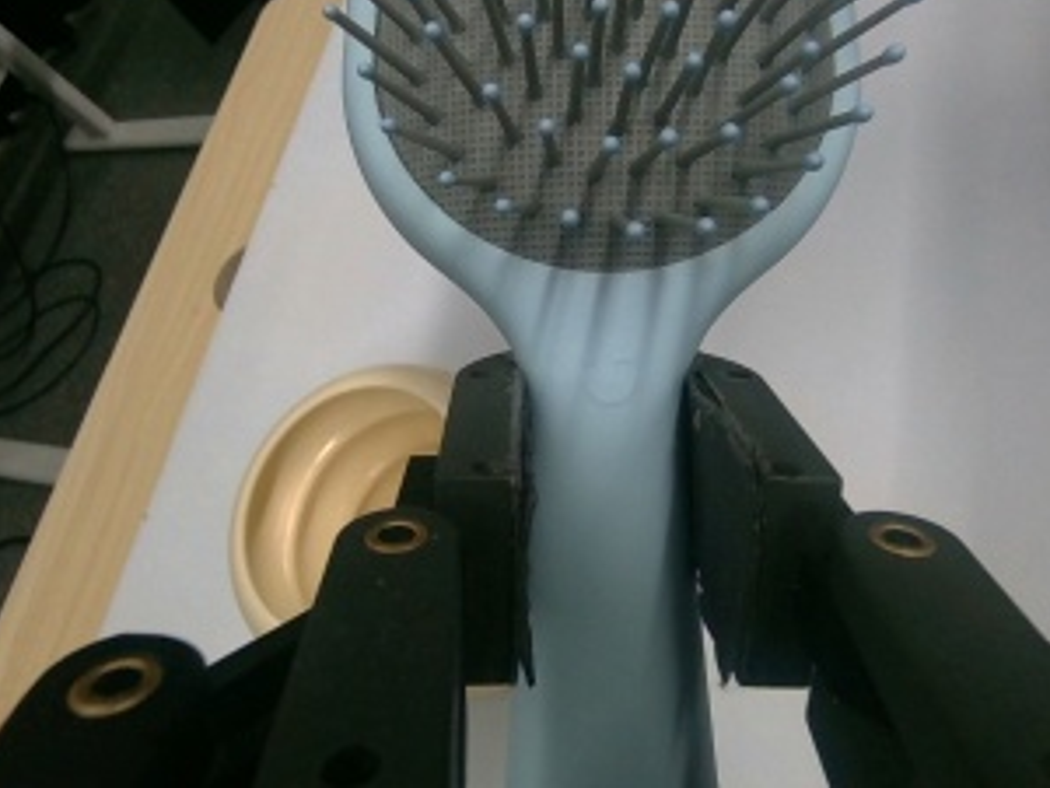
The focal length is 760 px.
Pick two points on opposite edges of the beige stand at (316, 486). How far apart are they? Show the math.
Real size ≈ 8.7 cm
Edges: (235, 585), (416, 366)
Size in pixels = √((416 − 235)² + (585 − 366)²) = 284 px
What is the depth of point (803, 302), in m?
0.316
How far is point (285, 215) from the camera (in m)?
0.440
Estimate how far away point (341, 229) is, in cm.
42.0
